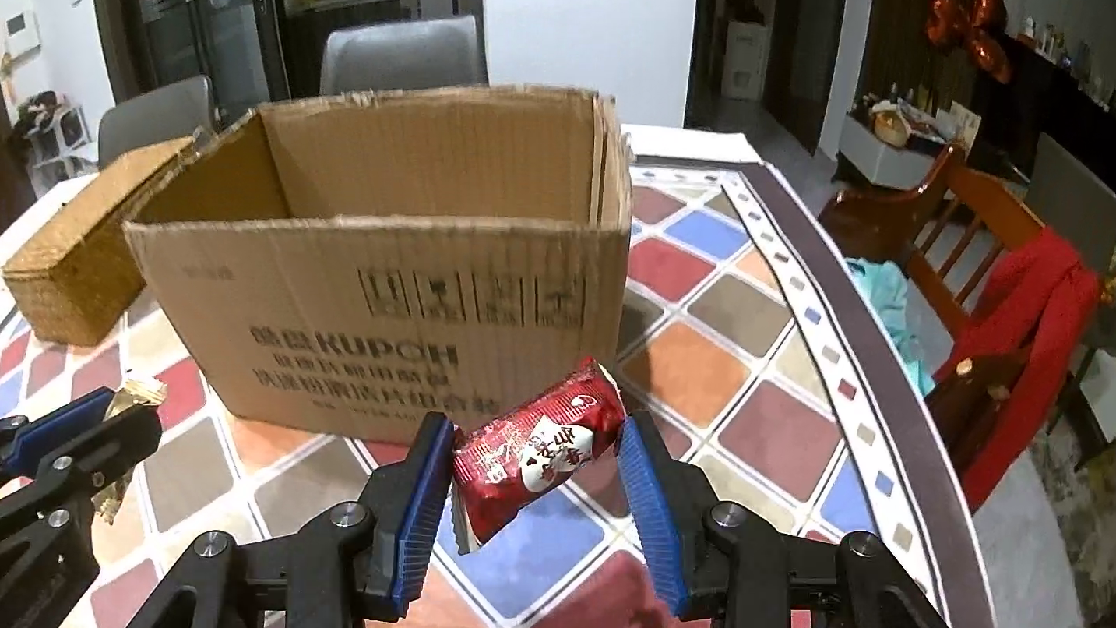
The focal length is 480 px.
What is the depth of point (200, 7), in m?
1.186
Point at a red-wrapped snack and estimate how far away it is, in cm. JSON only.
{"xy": [538, 448], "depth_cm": 11.5}
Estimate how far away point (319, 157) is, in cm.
29.3
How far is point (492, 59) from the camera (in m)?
1.261
